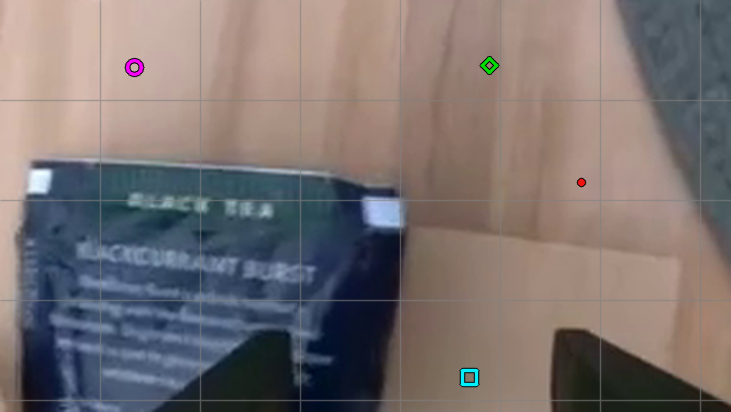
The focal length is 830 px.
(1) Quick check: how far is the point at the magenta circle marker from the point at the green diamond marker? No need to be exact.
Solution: 2 inches
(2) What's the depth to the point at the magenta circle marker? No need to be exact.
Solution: 5 inches
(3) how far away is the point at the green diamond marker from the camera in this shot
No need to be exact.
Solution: 5 inches
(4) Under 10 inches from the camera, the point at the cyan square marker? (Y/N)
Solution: Y
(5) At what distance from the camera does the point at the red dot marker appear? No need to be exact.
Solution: 5 inches
